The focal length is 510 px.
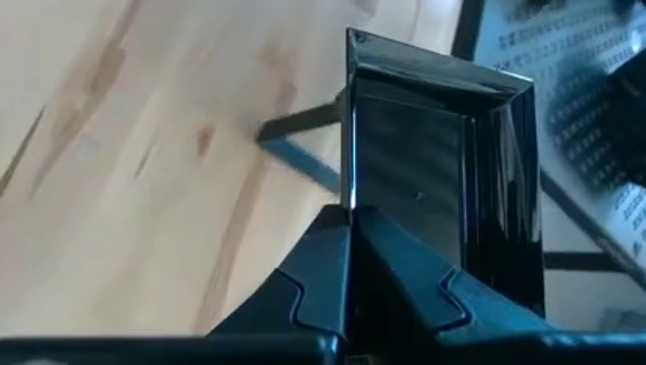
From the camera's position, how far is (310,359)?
3.6 centimetres

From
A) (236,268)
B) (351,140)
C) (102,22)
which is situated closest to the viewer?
(351,140)

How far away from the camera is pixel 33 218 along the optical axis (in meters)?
0.233

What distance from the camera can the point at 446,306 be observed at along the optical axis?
0.215 feet

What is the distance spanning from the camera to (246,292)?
30.8 centimetres

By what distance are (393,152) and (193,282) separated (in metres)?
0.195

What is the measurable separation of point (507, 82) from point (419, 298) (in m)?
0.080

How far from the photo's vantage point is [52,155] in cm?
23.9

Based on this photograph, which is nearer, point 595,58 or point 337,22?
point 595,58

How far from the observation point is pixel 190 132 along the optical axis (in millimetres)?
289

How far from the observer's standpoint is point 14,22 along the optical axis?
0.757ft

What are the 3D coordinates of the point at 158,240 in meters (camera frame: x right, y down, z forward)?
(-0.088, 0.031, 0.273)

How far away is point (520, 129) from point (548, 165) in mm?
135

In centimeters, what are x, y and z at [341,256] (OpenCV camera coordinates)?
(0.3, 1.1, 8.1)

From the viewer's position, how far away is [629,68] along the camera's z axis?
314 mm

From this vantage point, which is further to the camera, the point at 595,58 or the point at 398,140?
the point at 595,58

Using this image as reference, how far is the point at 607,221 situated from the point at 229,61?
0.797 feet

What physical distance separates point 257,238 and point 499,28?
18.2 cm

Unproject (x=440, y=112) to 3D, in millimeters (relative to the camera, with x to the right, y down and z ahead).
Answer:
(30, -18, 130)

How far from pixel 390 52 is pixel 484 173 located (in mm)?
44

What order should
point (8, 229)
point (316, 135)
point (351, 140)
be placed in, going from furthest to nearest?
point (316, 135) > point (8, 229) > point (351, 140)

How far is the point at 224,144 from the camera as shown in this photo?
304 mm

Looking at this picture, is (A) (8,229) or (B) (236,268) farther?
(B) (236,268)
